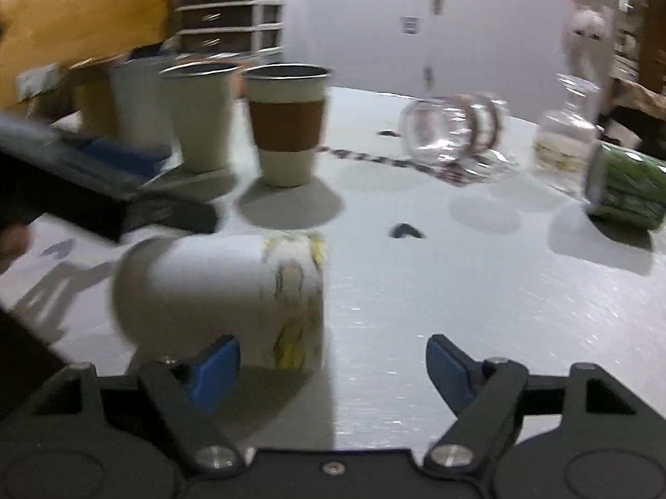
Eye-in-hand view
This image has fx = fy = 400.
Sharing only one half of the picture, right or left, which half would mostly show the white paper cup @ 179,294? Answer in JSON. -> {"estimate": "left"}
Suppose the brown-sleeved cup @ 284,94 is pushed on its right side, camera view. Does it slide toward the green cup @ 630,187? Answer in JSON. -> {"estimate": "no"}
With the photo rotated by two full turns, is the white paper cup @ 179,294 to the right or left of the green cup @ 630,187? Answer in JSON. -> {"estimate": "left"}
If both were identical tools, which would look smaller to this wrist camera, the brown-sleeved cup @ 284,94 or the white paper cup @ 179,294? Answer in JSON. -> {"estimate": "the brown-sleeved cup"}
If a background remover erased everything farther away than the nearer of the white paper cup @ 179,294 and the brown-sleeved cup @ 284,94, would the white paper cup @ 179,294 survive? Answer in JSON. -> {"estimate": "yes"}
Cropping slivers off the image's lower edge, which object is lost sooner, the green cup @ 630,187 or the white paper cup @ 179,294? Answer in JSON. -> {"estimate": "the white paper cup"}
